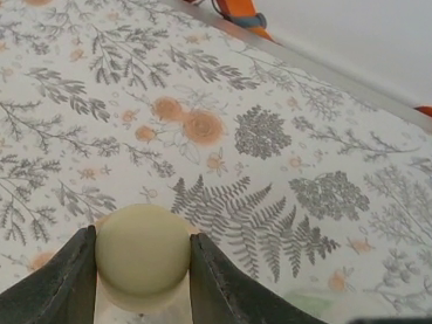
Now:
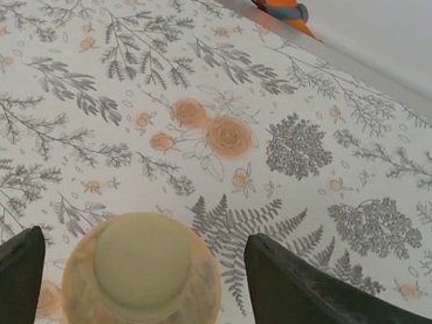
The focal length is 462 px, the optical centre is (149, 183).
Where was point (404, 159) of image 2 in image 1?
[352, 139]
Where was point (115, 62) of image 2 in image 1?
[101, 69]
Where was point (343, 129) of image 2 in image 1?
[300, 116]
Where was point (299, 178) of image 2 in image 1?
[263, 158]
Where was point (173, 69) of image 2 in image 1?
[152, 73]
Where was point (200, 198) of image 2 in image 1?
[180, 179]
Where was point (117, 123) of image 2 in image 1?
[106, 120]
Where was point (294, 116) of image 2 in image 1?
[257, 107]
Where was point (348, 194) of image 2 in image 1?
[306, 170]
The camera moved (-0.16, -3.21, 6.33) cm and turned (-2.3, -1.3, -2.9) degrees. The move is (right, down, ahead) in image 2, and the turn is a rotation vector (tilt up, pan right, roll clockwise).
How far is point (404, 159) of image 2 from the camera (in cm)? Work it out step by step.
In image 1: (352, 139)
Lens distortion: small
Corrected for the turn = (352, 139) rotated by (2.3, 1.3, 2.9) degrees = (368, 130)
Parallax in x = 368 - 404 = -36 px
Pixels from centre = 368 - 149 = 219 px
Depth = (focal length × move right - pixels from centre × move ahead) / parallax = (462 × (-0.16) - 219 × 6.33) / (-36) = (-73.92 - 1386.27) / (-36) = -1460.19 / (-36) = 40.6 cm
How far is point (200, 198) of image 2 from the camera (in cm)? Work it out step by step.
In image 1: (180, 179)
Lens distortion: small
Corrected for the turn = (180, 179) rotated by (2.3, 1.3, 2.9) degrees = (191, 162)
Parallax in y = 162 - 198 = -36 px
Pixels from centre = 162 - 183 = -21 px
Depth = (focal length × move down - pixels from centre × move ahead) / parallax = (462 × (-3.21) - (-21) × 6.33) / (-36) = (-1483.02 - (-132.93)) / (-36) = -1350.09 / (-36) = 37.5 cm
